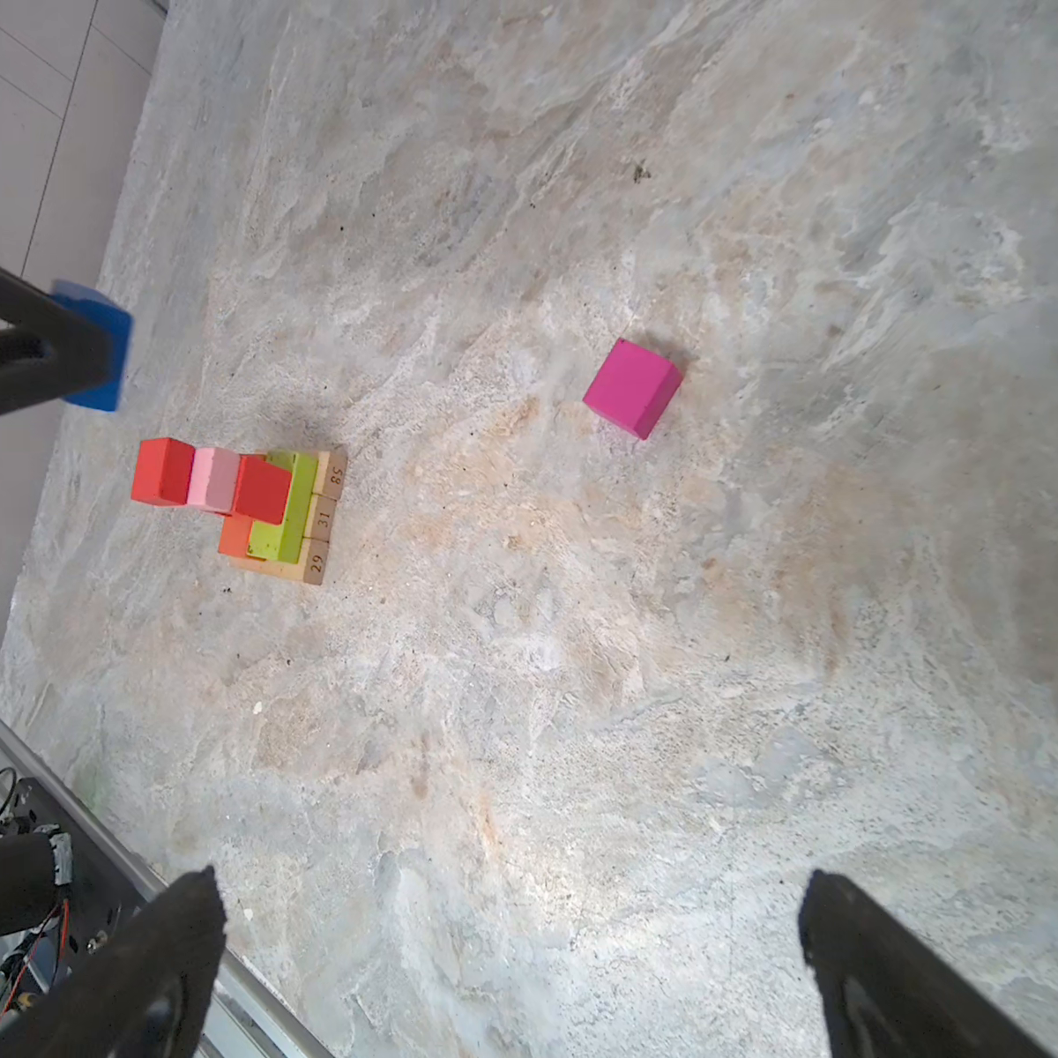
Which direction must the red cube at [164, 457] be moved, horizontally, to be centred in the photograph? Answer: Right.
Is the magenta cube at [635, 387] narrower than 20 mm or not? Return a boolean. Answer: False
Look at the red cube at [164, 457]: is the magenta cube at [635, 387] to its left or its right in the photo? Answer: Right.
